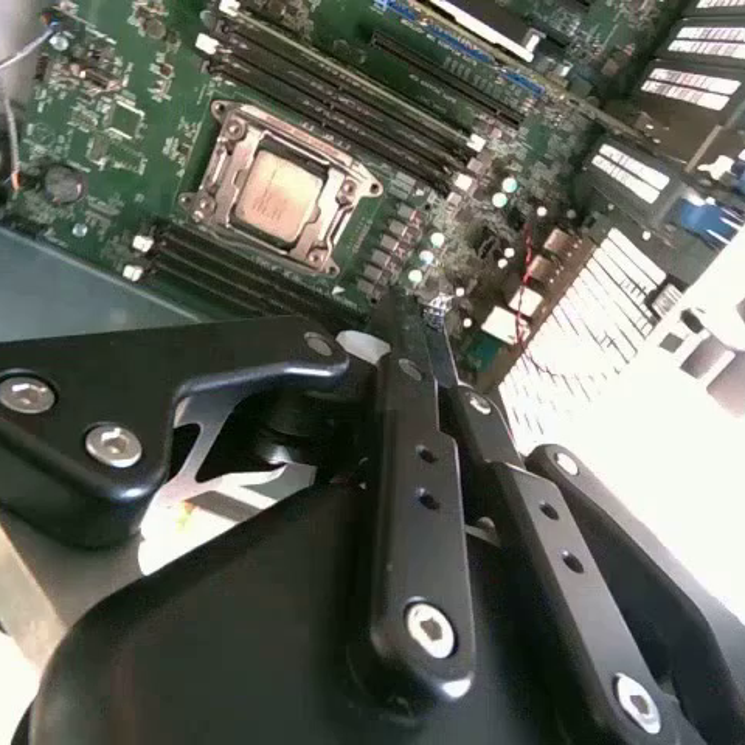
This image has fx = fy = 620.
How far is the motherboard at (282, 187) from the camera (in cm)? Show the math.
Physical size ≈ 20.4 cm
Opposite edges: (24, 187), (570, 187)
Size in pixels = 570 - 24 = 546 px
Depth = focal length · physical size / size in pixels = 620 · 20.4 / 546 = 23.2 cm
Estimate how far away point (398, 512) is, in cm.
7.7
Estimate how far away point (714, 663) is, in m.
0.08
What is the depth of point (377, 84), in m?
0.21
